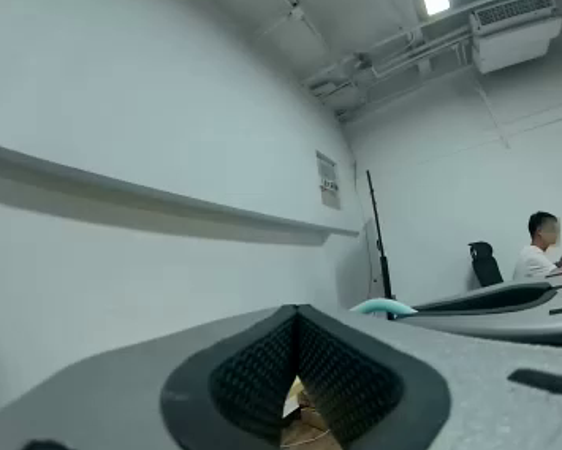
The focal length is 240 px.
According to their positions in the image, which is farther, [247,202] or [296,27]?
[296,27]

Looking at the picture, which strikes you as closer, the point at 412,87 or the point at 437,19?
the point at 437,19

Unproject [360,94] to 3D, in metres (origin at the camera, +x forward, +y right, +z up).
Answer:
(2.530, 0.962, 1.571)

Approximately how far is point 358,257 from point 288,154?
4.871ft

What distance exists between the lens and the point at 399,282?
2513 mm

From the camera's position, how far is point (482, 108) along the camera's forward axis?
1.948m

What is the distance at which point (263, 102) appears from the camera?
65.62 inches

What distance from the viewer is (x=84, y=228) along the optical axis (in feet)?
2.717

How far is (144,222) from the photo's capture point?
1042 millimetres

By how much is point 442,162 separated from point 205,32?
260.3 centimetres

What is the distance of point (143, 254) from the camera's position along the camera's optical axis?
101.9 centimetres

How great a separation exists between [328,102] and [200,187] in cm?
226.2

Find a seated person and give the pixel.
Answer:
(543, 243)

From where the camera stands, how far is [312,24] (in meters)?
1.557

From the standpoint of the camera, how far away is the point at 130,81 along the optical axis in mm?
873

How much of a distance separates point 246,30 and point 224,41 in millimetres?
420

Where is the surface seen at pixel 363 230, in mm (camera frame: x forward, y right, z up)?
(2780, 984, -80)

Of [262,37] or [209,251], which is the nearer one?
[209,251]
